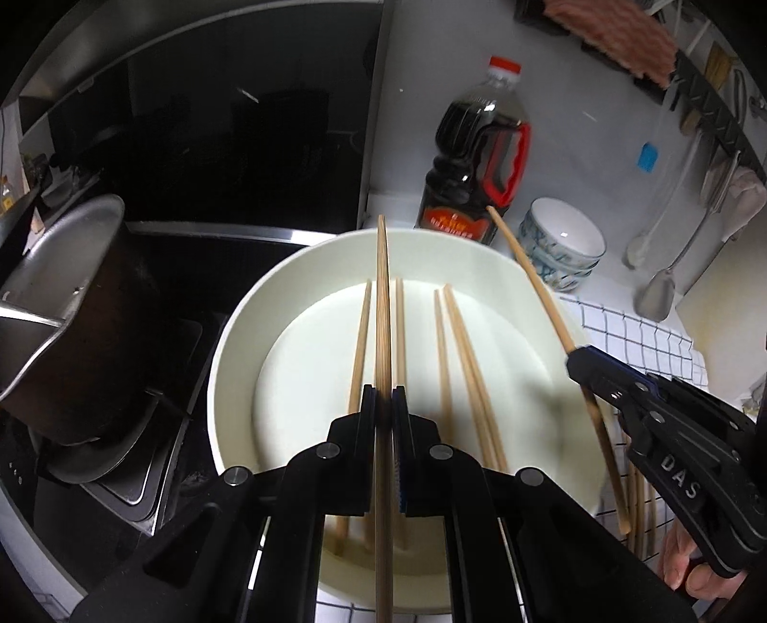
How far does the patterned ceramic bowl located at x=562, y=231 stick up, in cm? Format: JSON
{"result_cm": 7.3}
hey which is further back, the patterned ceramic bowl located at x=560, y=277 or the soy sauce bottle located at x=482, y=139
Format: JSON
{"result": "patterned ceramic bowl"}
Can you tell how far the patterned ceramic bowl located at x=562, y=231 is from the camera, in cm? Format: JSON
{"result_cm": 33.1}
